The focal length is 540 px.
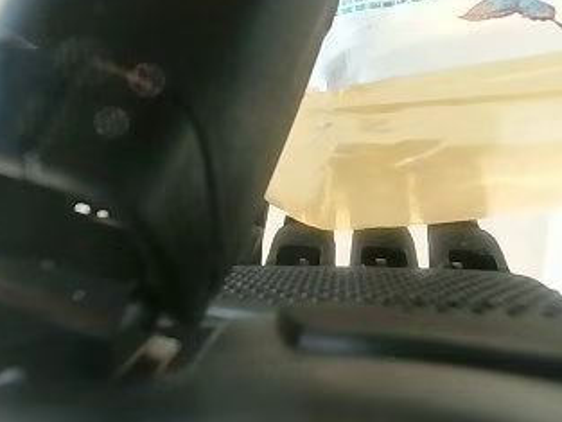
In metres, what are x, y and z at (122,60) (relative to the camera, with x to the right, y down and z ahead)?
(-0.015, -0.015, 0.052)

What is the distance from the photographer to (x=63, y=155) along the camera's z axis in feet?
0.17

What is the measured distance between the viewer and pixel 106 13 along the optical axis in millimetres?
52

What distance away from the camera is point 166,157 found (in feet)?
0.17

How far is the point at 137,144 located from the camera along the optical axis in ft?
0.17

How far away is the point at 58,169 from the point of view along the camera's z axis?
0.05 meters

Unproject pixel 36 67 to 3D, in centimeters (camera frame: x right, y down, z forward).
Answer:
(-2.3, -1.4, 5.2)

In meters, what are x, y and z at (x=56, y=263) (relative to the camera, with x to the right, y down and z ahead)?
(-0.024, 0.005, 0.060)

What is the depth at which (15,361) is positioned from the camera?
5.8 cm

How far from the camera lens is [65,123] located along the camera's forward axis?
51mm

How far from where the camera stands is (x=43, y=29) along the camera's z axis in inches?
2.06

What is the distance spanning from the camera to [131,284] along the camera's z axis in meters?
0.06
